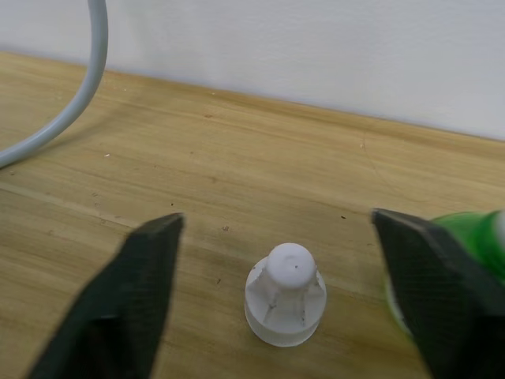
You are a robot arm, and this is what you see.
Not the length, the width: how wide is the small white domed plastic cap? Reply in plain English. Around 26 mm, I'd say.
Could you estimate how far the small white domed plastic cap is from the camera? Reply in plain English. Roughly 90 mm from the viewpoint.
